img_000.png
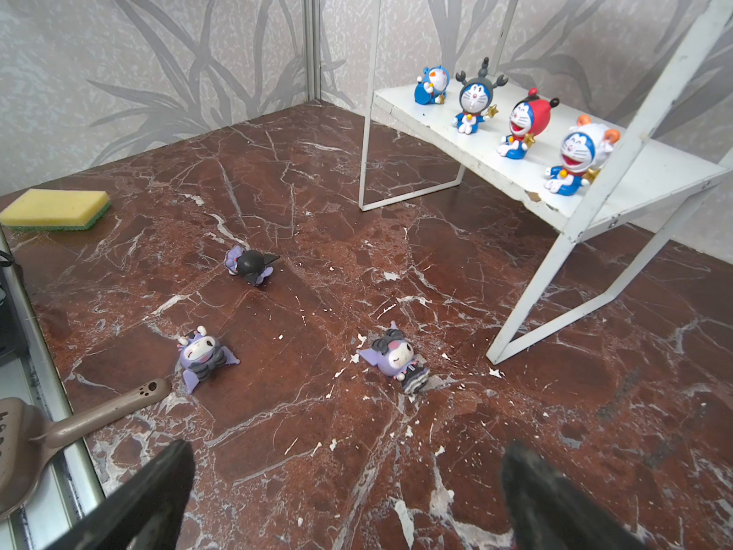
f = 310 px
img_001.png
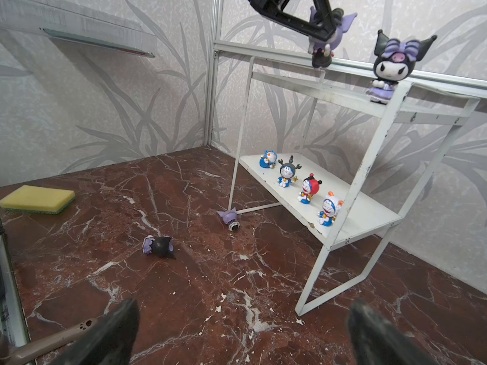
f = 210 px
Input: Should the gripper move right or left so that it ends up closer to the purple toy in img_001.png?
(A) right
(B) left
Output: (A)
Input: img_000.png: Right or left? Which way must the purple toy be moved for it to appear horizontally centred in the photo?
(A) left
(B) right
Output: (B)
